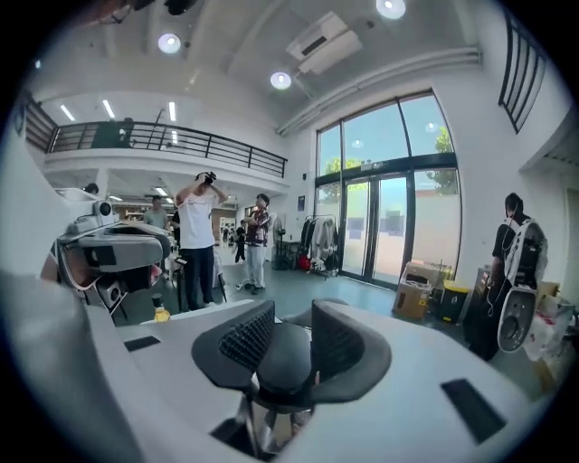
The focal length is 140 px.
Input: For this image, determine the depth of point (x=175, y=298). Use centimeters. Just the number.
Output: 182
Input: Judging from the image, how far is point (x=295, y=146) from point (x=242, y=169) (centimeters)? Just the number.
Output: 250
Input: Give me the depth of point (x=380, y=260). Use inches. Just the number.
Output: 117
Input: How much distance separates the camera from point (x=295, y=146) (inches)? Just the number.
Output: 197
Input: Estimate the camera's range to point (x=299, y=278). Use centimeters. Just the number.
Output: 352
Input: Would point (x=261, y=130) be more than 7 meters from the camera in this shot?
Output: No
